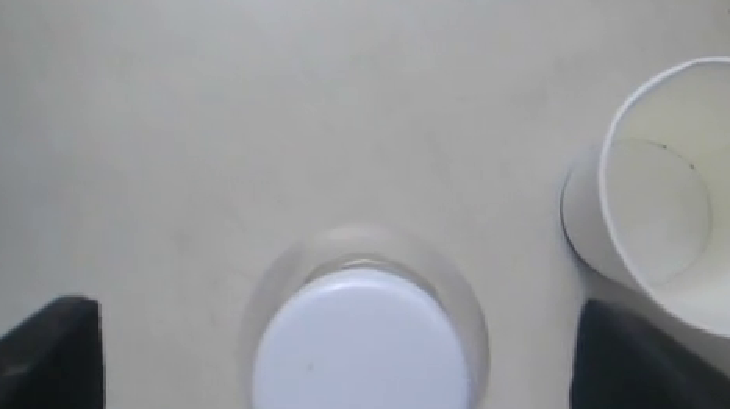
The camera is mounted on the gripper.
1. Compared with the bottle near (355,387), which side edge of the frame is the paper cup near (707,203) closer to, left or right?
Right
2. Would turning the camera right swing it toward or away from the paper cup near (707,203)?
Toward
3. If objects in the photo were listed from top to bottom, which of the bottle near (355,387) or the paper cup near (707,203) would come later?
The bottle
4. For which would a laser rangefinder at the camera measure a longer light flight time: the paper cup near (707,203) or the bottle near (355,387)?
The paper cup
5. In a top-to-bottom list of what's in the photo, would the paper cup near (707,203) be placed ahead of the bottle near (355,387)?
Yes
